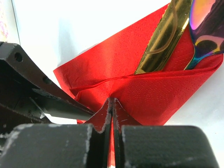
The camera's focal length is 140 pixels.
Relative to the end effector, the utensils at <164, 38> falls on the right.
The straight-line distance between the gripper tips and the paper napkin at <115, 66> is 39 millimeters.
